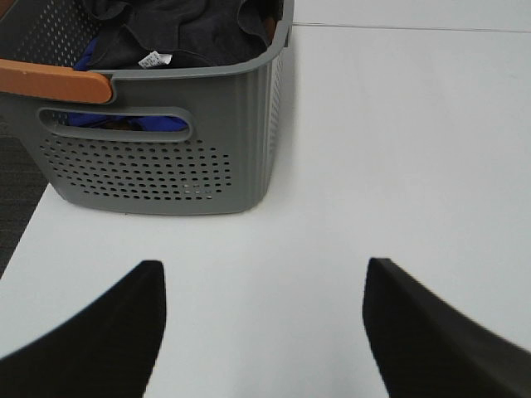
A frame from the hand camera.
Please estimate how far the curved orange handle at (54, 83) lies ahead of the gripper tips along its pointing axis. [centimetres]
Looking down the gripper's axis, the fingertips are behind the curved orange handle at (54, 83) by 19.7 cm.
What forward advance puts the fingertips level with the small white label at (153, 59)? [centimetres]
Moving straight along its axis, the tool tip reaches the level of the small white label at (153, 59) after 38.3 cm.
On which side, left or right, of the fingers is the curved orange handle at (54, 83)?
The lateral correction needed for the curved orange handle at (54, 83) is to the left.
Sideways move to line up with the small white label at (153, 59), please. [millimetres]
The arm's lateral step to align the jaws with the small white label at (153, 59) is 119 mm to the left.
